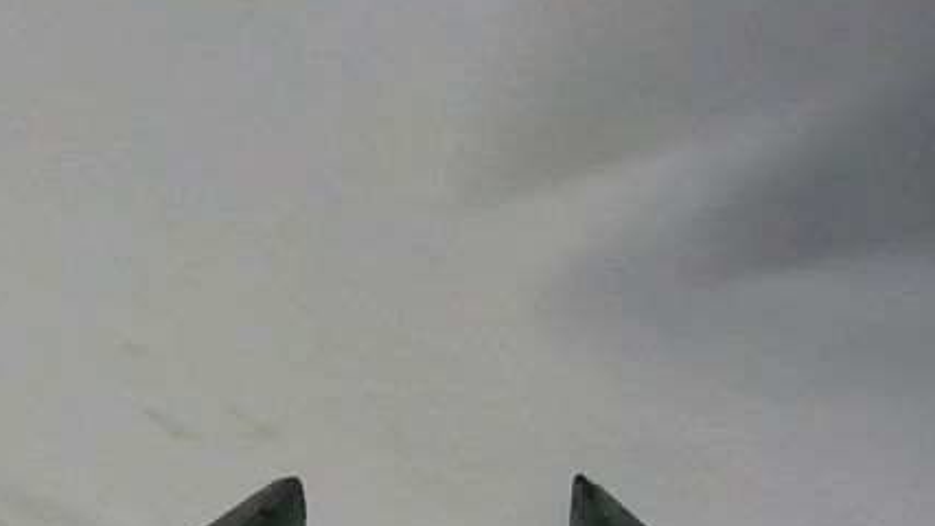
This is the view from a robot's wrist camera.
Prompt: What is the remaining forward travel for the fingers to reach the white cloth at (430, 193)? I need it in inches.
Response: 2.7 in

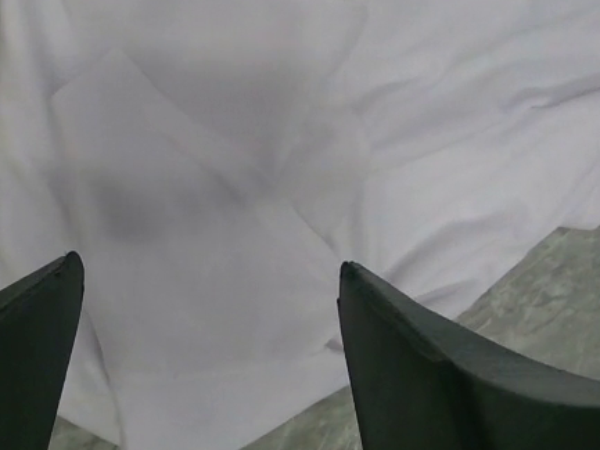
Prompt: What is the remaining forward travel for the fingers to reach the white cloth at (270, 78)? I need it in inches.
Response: 5.0 in

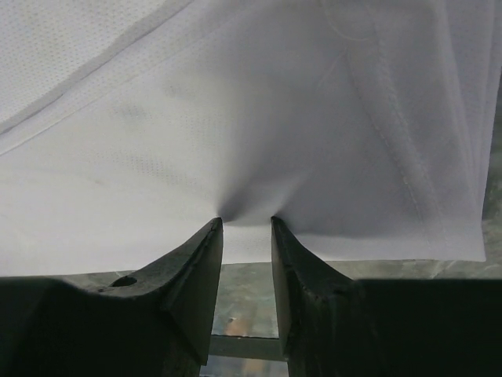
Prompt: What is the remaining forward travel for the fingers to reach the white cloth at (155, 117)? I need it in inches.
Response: 0.3 in

